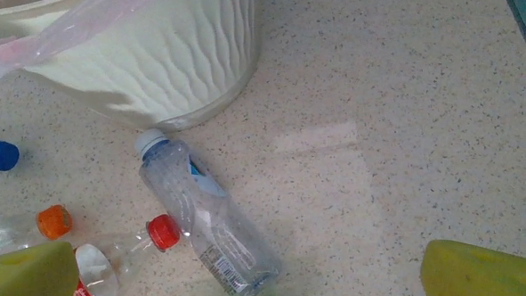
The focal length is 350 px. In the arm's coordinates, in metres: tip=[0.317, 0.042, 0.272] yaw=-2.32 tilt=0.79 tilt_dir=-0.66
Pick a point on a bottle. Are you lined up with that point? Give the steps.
Bottle: at (228, 245)
Where the gripper would land if lowered straight down: (271, 250)
Offset right in the image: about -0.035 m
Offset up in the image: about 0.006 m
Image right, in the arm's axes = (cos(yaw), sin(yaw)) = (cos(-2.32), sin(-2.32)) = (-0.681, -0.732)
Image up, in the arm's axes = (-sin(yaw), cos(yaw)) = (0.732, -0.681)
Move = offset right * image right + offset up * image up = -0.035 * (-0.681, -0.732) + 0.006 * (0.732, -0.681) = (0.028, 0.022) m
New position = tip + move = (0.317, 0.042) + (0.028, 0.022) = (0.345, 0.064) m
Distance to move = sqrt(0.028^2 + 0.022^2) = 0.036 m
Lined up (within 0.02 m)? 0.036 >= 0.02, so no
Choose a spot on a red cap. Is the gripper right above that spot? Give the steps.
Red cap: at (163, 228)
Where the gripper would land if lowered straight down: (271, 250)
Offset right in the image: about -0.095 m
Offset up in the image: about 0.020 m
Image right, in the arm's axes = (cos(yaw), sin(yaw)) = (cos(-2.32), sin(-2.32)) = (-0.681, -0.732)
Image up, in the arm's axes = (-sin(yaw), cos(yaw)) = (0.732, -0.681)
Move = offset right * image right + offset up * image up = -0.095 * (-0.681, -0.732) + 0.020 * (0.732, -0.681) = (0.079, 0.056) m
New position = tip + move = (0.317, 0.042) + (0.079, 0.056) = (0.396, 0.098) m
Distance to move = sqrt(0.079^2 + 0.056^2) = 0.097 m
Lined up (within 0.02 m)? 0.097 >= 0.02, so no
